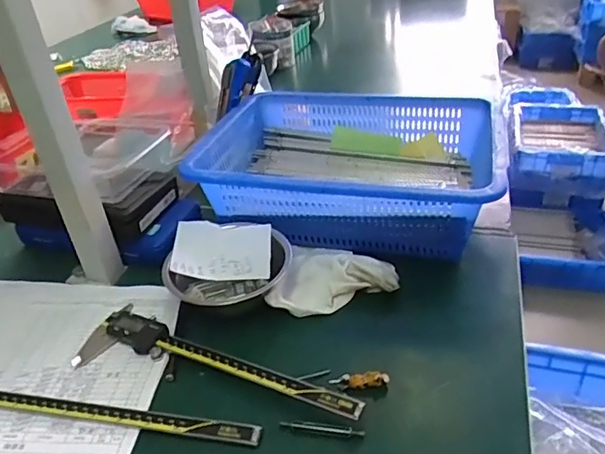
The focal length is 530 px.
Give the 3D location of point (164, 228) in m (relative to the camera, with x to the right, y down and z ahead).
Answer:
(-0.160, 0.002, 0.617)

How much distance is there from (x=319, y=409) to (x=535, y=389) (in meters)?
0.428

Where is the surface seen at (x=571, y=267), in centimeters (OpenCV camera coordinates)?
(73.4, 11.0, 143.4)

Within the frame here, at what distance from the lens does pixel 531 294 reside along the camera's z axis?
61.37 inches

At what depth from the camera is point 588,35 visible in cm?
207.6

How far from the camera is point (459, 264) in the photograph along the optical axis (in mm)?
564

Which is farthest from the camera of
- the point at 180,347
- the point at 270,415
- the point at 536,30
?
the point at 536,30

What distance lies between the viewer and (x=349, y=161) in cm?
67.7

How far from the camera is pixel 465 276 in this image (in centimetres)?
55.5

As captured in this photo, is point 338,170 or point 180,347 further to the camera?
point 338,170

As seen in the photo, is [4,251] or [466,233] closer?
[466,233]

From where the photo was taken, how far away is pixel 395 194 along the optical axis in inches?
20.69

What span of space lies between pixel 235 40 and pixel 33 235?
19.18 inches

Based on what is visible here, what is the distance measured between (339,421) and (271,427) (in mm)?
56

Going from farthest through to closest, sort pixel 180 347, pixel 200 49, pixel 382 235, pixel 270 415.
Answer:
pixel 200 49
pixel 382 235
pixel 180 347
pixel 270 415

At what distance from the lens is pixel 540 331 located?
5.215ft

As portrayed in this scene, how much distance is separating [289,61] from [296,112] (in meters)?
0.442

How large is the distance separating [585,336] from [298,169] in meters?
1.182

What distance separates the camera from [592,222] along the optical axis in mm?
1496

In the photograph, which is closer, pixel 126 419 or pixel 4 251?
pixel 126 419

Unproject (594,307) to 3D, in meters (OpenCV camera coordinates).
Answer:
(0.780, 0.216, 1.402)

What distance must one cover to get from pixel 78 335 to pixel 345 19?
1.978 m

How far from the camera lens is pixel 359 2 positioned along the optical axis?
209.6 cm
